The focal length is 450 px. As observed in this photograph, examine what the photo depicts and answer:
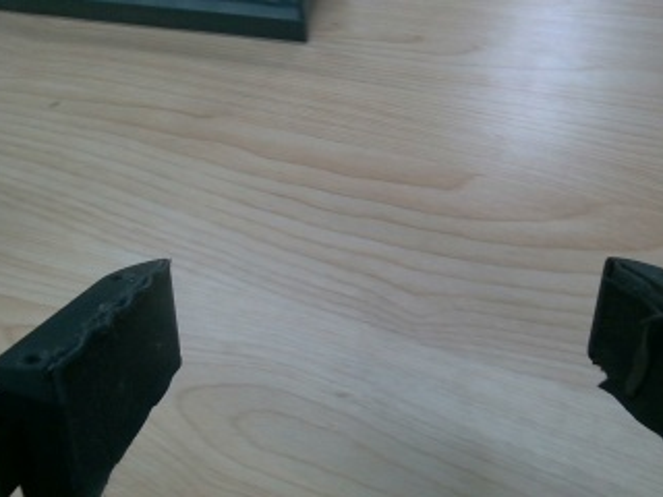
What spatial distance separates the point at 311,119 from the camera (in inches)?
8.89

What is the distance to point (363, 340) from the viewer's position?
161 mm

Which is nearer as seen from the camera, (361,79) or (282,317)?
(282,317)

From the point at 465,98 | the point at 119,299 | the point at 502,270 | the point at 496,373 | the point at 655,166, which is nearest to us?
the point at 119,299

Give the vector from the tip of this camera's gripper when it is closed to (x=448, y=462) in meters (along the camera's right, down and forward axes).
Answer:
(0.024, 0.059, 0.024)

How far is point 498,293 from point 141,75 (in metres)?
0.223

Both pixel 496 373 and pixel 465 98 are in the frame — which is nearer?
pixel 496 373

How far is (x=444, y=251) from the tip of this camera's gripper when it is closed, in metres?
0.074

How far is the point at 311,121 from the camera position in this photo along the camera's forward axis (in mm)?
225

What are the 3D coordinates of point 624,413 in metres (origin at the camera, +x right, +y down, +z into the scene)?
(0.094, 0.053, 0.140)

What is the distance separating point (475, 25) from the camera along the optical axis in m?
0.261

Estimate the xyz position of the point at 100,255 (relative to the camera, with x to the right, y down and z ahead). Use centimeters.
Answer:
(-9.6, 0.3, 18.9)

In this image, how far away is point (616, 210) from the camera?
0.601 ft

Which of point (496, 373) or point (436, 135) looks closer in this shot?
point (496, 373)

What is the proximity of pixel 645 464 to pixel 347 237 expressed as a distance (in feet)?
0.409

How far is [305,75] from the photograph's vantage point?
0.245 meters

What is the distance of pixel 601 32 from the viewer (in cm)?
25.0

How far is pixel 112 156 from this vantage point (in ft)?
0.727

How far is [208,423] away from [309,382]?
3.6 centimetres

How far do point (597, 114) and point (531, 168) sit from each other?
52 millimetres

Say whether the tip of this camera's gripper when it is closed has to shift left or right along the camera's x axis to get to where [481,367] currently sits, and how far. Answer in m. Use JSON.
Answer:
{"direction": "right", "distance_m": 0.039}

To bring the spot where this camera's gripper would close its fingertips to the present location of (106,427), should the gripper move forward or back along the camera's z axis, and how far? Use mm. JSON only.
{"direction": "back", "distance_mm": 44}

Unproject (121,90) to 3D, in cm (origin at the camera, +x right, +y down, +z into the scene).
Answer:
(-11.5, -8.7, 24.9)

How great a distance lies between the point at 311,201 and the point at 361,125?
0.052 meters

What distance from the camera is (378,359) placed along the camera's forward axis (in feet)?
0.513

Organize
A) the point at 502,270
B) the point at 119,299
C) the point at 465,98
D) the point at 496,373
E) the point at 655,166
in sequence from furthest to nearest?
the point at 465,98 > the point at 655,166 > the point at 502,270 > the point at 496,373 > the point at 119,299

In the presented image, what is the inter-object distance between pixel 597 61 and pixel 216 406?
0.829 feet
